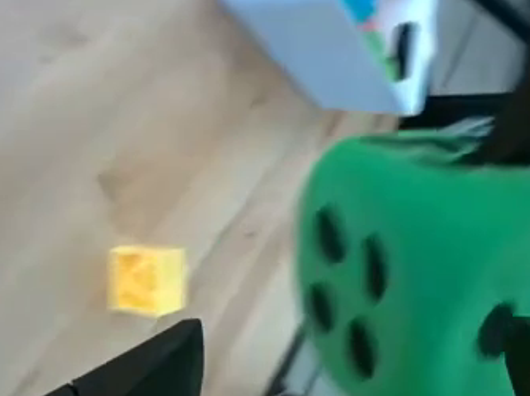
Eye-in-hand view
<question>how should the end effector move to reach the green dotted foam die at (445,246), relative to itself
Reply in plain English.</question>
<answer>Estimate: 2.0 cm right, 1.6 cm up and 1.5 cm forward.</answer>
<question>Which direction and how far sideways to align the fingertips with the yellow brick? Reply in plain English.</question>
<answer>Something like 9.4 cm left.</answer>
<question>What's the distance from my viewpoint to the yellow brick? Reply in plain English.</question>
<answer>Roughly 25.4 cm.</answer>
